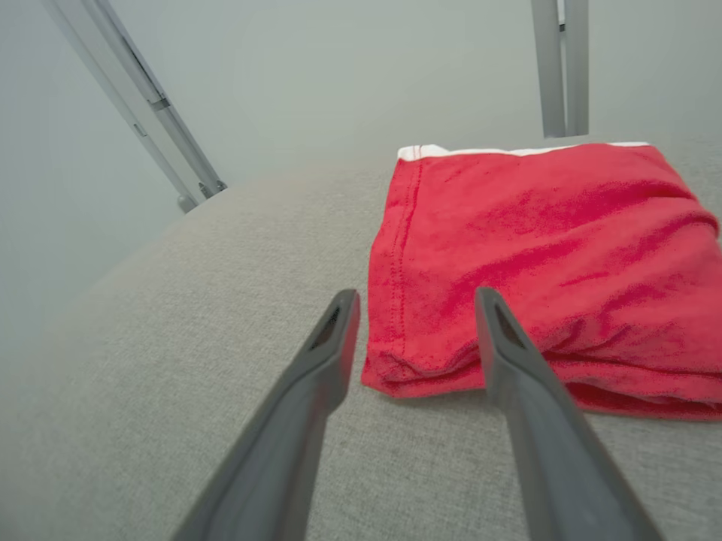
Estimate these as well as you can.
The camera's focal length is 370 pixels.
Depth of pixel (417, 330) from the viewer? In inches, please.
approximately 6.8 in
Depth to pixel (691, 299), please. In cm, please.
approximately 12.5 cm
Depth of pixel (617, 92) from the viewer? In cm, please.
approximately 53.8 cm
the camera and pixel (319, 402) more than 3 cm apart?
yep
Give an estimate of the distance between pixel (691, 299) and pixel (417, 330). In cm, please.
approximately 11.1 cm
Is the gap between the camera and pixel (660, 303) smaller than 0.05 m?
nope
